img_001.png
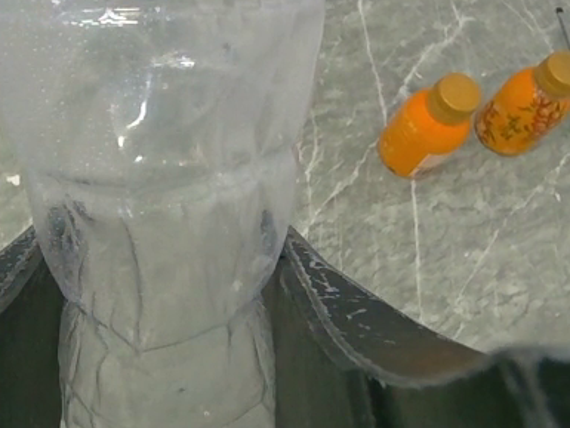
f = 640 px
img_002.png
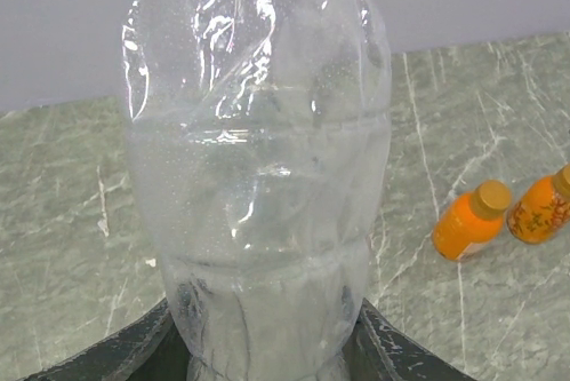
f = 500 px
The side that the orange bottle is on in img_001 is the right.
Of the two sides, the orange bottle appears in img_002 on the right.
